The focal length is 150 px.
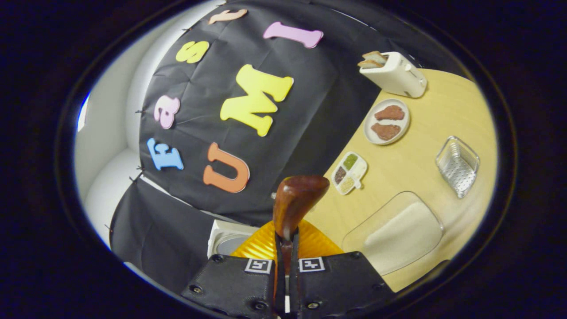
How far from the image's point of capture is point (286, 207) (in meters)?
0.085

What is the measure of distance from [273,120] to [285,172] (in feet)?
1.059

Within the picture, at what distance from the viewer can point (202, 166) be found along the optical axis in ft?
2.579

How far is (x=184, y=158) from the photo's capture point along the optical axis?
76.3 centimetres

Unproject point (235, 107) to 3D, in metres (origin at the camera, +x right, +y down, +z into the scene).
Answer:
(-0.259, -0.329, 0.669)

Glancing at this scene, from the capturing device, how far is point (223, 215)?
0.900m

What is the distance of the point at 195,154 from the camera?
768 millimetres

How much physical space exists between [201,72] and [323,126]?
2.616 ft

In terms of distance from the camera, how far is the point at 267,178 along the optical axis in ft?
2.689

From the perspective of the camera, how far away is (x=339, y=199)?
52.6cm

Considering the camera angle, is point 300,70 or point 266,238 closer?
point 266,238

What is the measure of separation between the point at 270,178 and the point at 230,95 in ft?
1.907

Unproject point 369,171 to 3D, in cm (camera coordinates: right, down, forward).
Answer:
(30.0, 3.5, 43.6)

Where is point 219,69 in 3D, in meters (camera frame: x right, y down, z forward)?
(-0.360, -0.589, 0.565)

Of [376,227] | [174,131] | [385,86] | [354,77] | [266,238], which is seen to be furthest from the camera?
[174,131]

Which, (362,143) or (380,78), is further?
(362,143)

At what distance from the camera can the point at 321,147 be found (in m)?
0.709

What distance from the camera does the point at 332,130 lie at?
0.661 meters

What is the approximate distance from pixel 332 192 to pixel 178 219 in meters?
1.094

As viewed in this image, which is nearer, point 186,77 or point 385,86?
point 385,86

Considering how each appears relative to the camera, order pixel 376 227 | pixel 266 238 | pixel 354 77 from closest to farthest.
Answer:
pixel 266 238 → pixel 376 227 → pixel 354 77

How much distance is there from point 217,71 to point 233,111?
0.311m

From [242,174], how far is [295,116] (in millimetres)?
478
